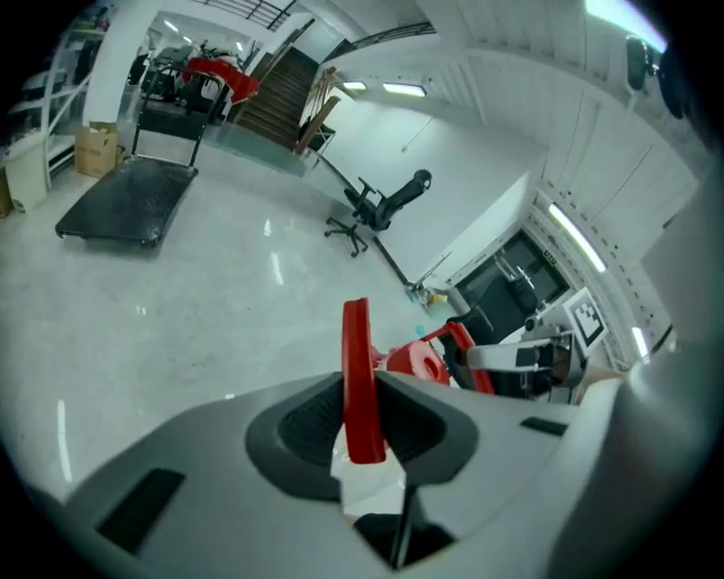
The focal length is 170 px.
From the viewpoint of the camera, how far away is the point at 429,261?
2252 mm

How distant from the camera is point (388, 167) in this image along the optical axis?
9.074 feet

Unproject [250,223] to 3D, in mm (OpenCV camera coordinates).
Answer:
(-857, -518, 1155)

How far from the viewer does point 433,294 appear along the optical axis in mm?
2565

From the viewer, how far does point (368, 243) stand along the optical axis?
2601 millimetres

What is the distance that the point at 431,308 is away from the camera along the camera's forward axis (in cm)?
259.4

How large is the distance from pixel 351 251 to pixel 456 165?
6.669ft

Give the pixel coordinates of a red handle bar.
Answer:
(356,379)

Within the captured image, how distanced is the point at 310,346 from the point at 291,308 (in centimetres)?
25.4

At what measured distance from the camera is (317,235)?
5.588ft

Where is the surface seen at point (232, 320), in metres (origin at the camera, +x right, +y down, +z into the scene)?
(-0.590, 0.147, 0.676)

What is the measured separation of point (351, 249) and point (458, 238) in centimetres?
144.6

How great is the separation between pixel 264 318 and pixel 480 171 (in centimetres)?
292.0

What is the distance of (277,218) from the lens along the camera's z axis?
142.7 centimetres

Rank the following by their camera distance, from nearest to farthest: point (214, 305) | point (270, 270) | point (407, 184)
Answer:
point (214, 305), point (270, 270), point (407, 184)

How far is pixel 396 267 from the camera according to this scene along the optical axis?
2.590 m

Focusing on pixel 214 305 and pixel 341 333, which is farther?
pixel 341 333

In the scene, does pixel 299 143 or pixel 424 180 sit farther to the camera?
pixel 299 143
